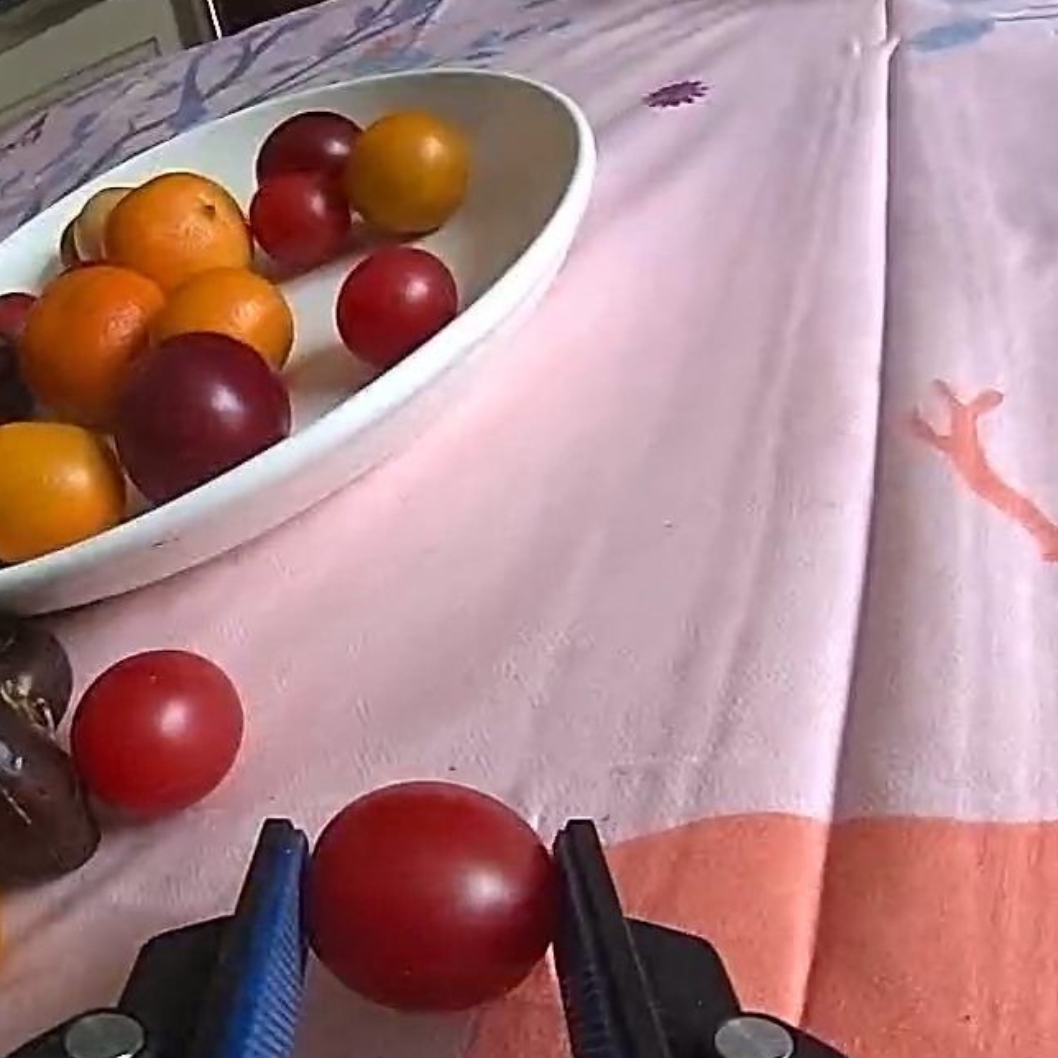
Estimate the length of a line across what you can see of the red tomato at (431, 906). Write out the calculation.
Physical span ≈ 2.7 cm
Opposite edges: (431, 781), (431, 1012)
Apparent span = 1012 - 781 = 231 px
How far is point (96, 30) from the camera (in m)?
1.216
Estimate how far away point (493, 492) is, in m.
0.214
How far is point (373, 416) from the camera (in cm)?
19.2
